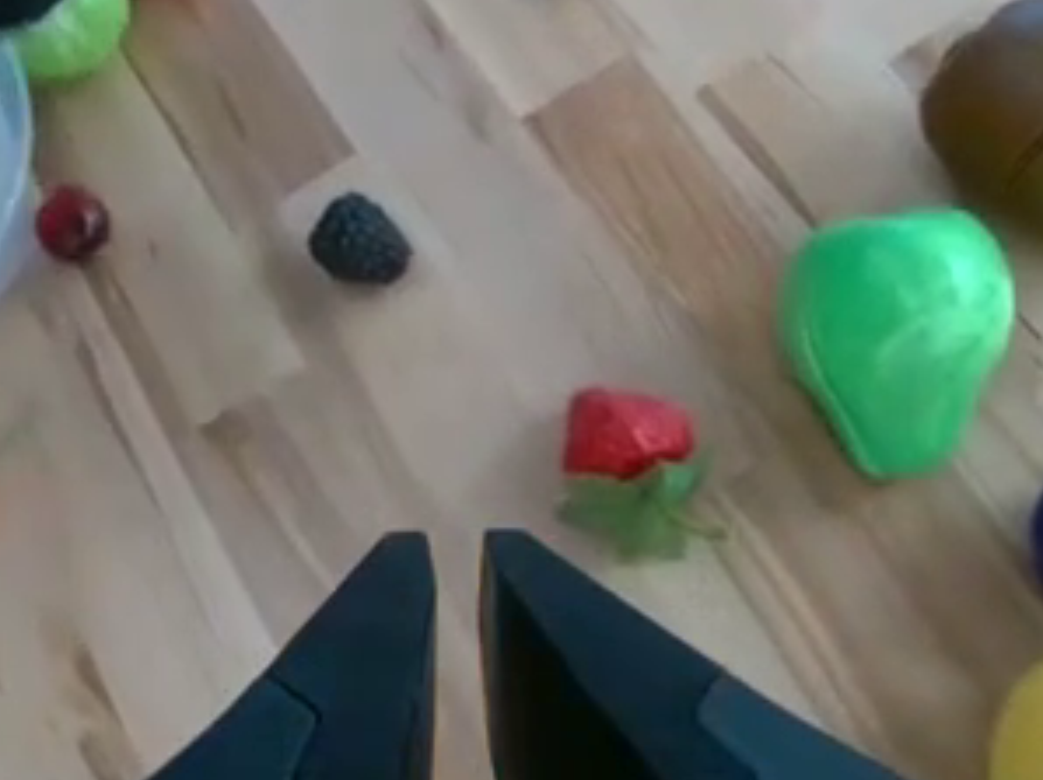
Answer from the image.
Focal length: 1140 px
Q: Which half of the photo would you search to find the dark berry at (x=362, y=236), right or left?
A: left
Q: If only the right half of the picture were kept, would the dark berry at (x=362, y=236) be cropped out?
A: yes
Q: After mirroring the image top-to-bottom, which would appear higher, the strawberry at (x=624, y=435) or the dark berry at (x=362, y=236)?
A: the strawberry
